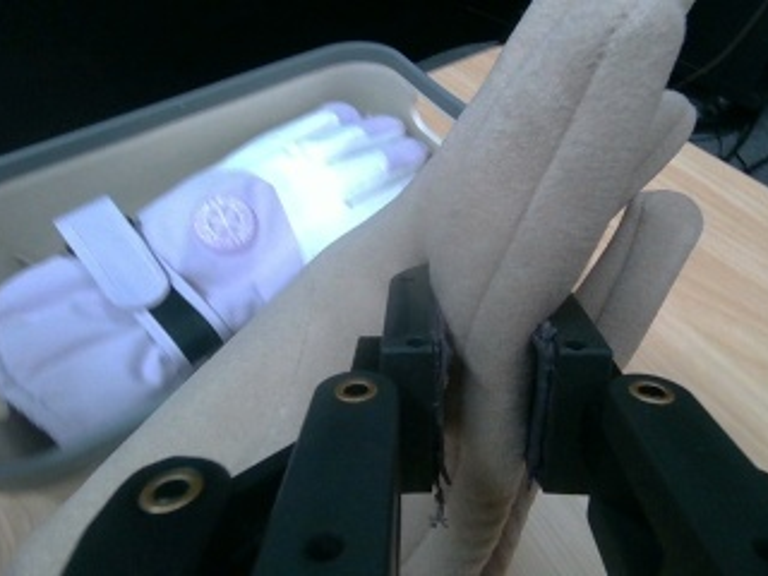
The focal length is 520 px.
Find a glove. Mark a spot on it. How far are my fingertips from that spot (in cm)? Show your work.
Where the fingertips would meet: at (462, 318), depth ≈ 11.2 cm
Glove: at (85, 354), depth ≈ 21.0 cm
Forward = object depth - fingertip depth = 21.0 - 11.2 = 9.8 cm
Right of the fingertips ≈ -14.5 cm
Down from the fingertips ≈ 2.0 cm
Total distance = √(forward² + right² + down²) = √(9.8² + (-14.5)² + 2.0²) = 17.6 cm
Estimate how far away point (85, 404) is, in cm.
19.7
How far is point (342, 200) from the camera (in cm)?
27.2
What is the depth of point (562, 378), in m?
0.073
